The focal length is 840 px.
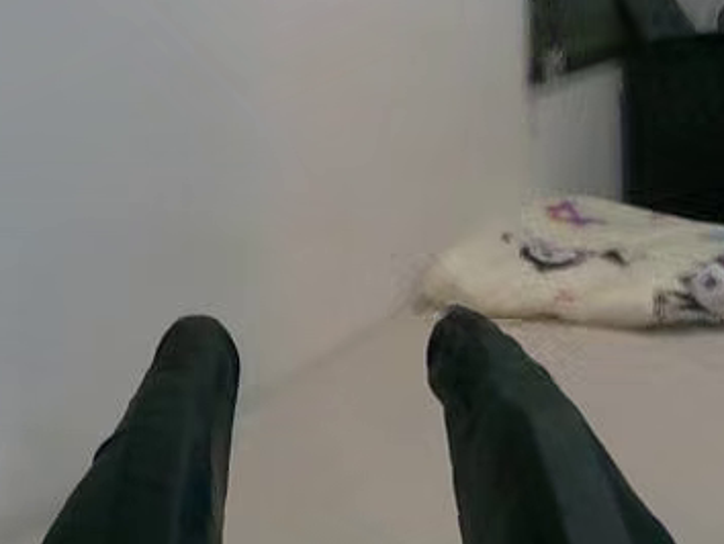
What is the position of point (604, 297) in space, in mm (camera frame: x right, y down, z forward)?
(368, 38, 1324)

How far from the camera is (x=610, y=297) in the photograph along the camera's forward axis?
4.330ft

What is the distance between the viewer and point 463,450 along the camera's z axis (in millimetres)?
94

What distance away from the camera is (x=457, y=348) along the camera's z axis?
10.3cm

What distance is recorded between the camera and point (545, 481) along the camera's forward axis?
7.8cm

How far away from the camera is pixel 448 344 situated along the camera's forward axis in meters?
0.105

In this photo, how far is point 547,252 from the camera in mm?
1534

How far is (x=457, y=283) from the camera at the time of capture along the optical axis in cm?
141.5

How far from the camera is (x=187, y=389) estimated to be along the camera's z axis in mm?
86

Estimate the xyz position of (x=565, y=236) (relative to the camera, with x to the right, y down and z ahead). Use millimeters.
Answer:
(383, -70, 1632)

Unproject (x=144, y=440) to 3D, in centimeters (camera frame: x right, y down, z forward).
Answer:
(-2.0, 1.6, 7.7)

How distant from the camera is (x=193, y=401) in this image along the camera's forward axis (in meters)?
0.084
